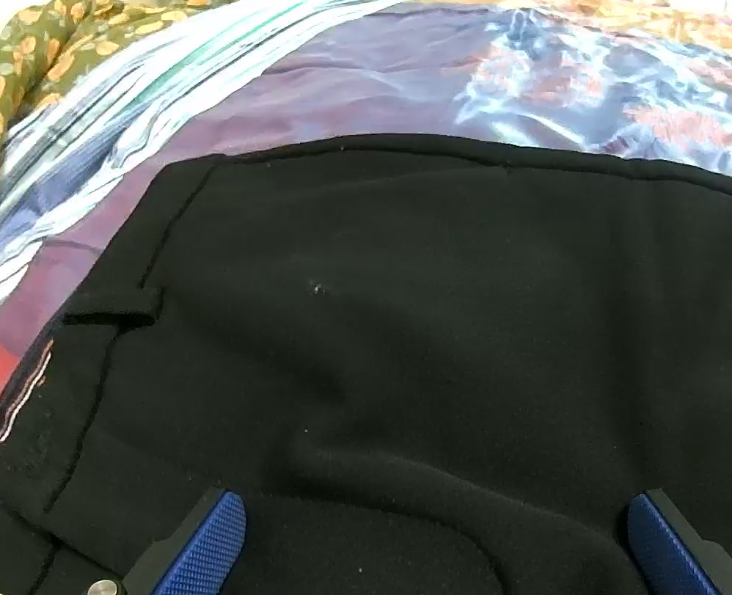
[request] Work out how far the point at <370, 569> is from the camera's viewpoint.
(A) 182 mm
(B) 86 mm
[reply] (B) 86 mm
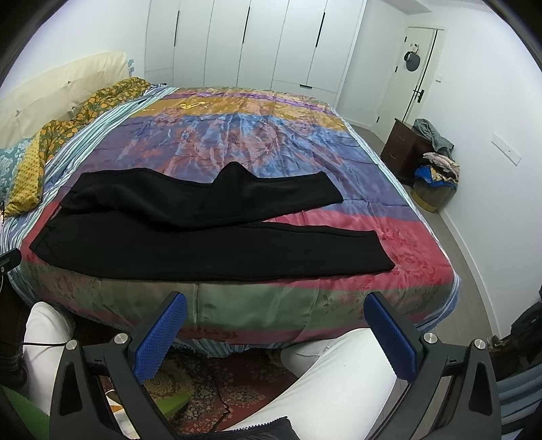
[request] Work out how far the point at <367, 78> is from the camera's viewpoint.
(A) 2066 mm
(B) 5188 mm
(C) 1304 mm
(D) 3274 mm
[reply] (A) 2066 mm
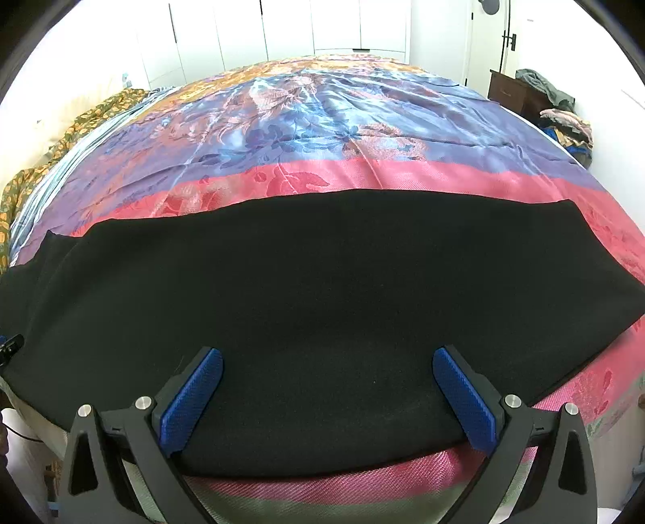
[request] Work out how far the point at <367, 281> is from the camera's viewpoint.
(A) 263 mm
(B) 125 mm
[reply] (B) 125 mm
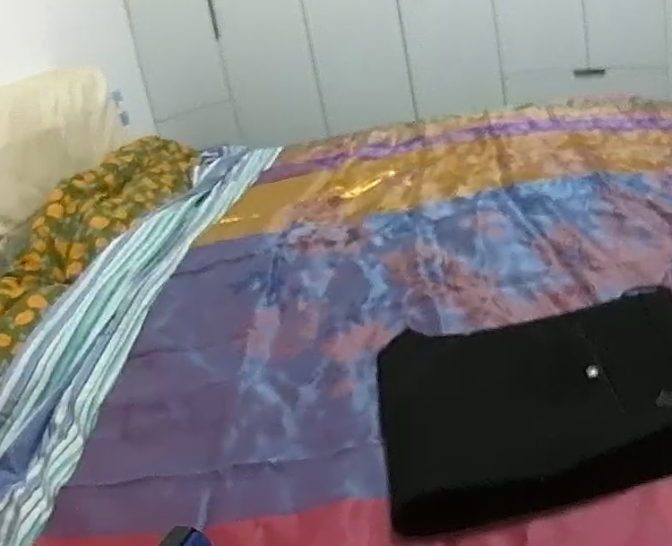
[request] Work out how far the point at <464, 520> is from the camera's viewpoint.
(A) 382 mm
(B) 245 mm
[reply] (A) 382 mm
